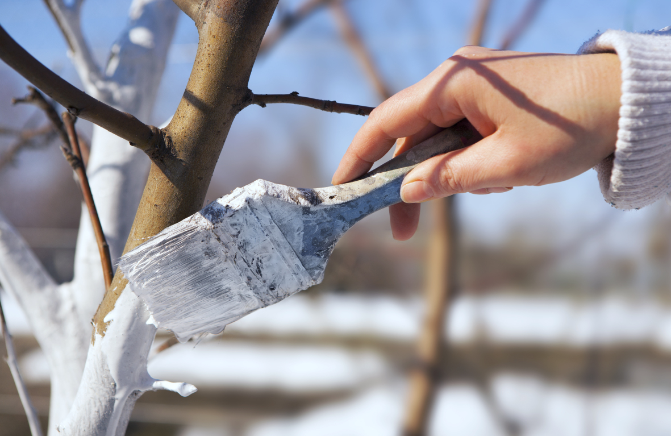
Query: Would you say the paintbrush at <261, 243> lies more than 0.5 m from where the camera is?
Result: No.
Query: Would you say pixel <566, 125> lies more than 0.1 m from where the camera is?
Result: Yes.
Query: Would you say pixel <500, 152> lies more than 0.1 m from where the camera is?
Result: Yes.
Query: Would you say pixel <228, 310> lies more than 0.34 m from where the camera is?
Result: No.
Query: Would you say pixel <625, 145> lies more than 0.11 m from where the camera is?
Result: Yes.
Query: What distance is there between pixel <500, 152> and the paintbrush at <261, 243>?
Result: 0.131 m.
